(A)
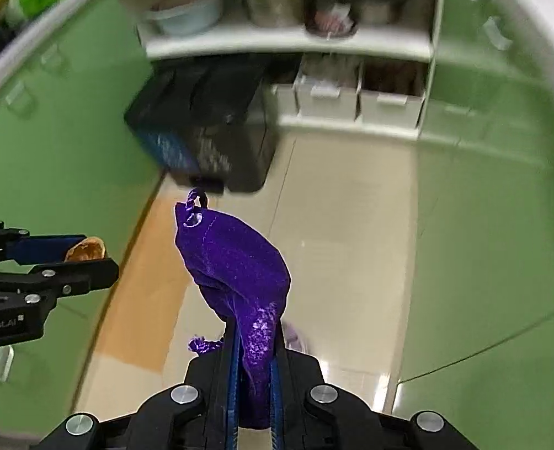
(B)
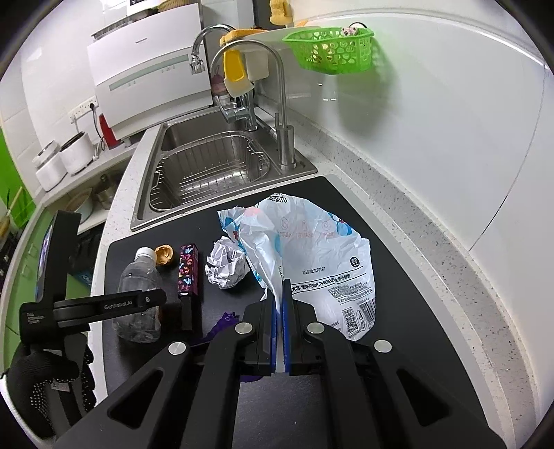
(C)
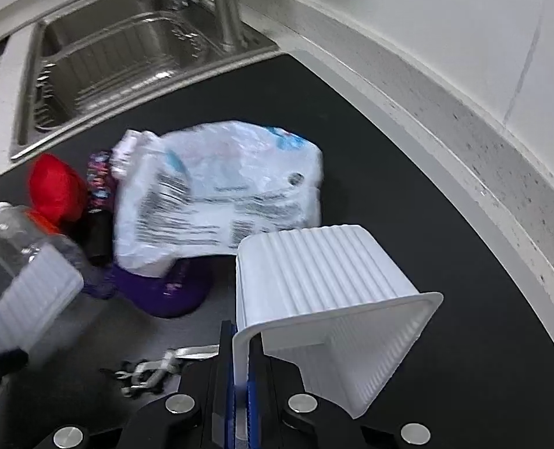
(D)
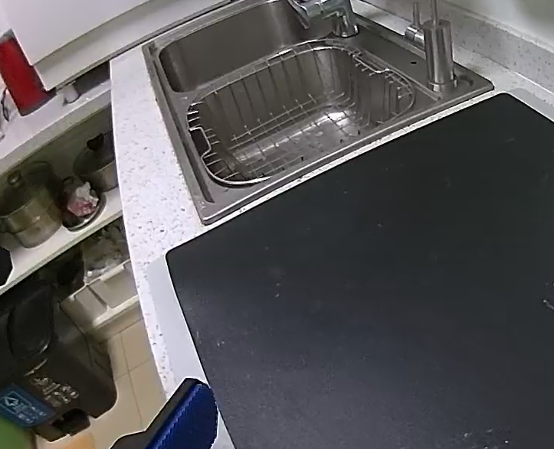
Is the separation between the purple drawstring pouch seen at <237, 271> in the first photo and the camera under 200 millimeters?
Yes
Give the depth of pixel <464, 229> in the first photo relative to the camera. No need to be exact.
479 millimeters
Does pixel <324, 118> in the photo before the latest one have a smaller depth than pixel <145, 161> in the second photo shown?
Yes
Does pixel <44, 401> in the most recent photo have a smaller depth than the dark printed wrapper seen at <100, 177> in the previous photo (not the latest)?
No
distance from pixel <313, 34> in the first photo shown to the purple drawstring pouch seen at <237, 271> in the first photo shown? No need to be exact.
998 millimeters
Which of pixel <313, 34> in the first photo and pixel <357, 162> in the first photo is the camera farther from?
Pixel <357, 162> in the first photo
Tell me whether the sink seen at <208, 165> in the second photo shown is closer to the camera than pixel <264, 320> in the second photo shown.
No
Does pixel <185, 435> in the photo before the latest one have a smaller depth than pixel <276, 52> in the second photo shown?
Yes
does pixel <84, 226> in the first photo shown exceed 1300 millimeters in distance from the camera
No
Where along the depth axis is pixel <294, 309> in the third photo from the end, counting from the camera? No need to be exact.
94 millimeters
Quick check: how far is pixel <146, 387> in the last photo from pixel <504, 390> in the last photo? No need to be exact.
1347 millimeters
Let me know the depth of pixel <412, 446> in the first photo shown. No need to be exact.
61 millimeters
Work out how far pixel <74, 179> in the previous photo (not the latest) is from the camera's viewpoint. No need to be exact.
264 millimeters
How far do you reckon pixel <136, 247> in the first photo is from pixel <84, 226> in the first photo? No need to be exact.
268 millimeters
